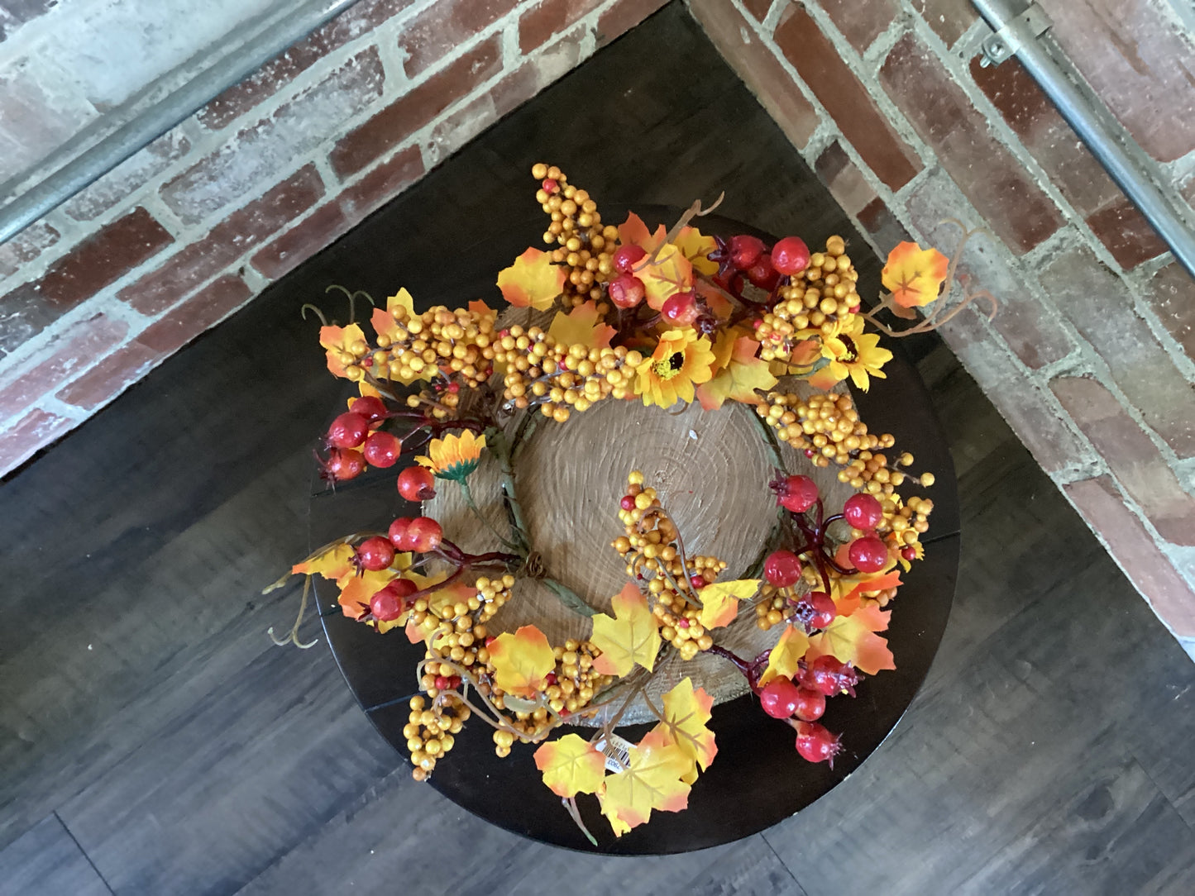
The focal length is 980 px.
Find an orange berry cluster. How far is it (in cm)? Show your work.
Position in the image: (666, 568)
Edge pixels: (628, 477), (697, 654)
Apparent span = √((697 − 628)² + (654 − 477)²) = 190 px
Actual span ≈ 11.3 cm
Depth = focal length × actual span / apparent span = 980 × 11.3 / 190 = 58.3 cm
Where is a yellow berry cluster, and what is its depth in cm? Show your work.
Position in the image: (561, 373)
Edge pixels: (494, 359), (633, 380)
Apparent span = √((633 − 494)² + (380 − 359)²) = 141 px
Actual span ≈ 8.0 cm
Depth = focal length × actual span / apparent span = 980 × 8.0 / 141 = 55.6 cm
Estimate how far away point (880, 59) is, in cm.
78.4
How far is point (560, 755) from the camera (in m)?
0.56
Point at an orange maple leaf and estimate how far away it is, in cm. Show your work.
Position in the image: (646, 784)
Edge pixels: (611, 826), (679, 747)
Apparent span = √((679 − 611)² + (826 − 747)²) = 104 px
Actual span ≈ 6.0 cm
Depth = focal length × actual span / apparent span = 980 × 6.0 / 104 = 56.5 cm
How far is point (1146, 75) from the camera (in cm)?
61.2
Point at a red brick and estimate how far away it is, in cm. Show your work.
Position in the image: (967, 146)
Edge pixels: (893, 48), (1039, 241)
Apparent span = √((1039 − 893)² + (241 − 48)²) = 242 px
Actual span ≈ 18.7 cm
Depth = focal length × actual span / apparent span = 980 × 18.7 / 242 = 75.7 cm
